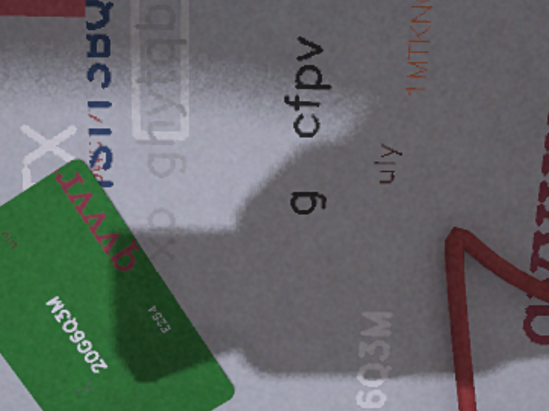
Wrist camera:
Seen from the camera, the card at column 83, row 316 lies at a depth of 15.3 centimeters.
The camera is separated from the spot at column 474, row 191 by 16.2 centimeters.
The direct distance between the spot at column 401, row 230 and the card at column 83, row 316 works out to 9.8 centimeters.
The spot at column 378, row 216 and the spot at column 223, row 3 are 7.4 centimeters apart.
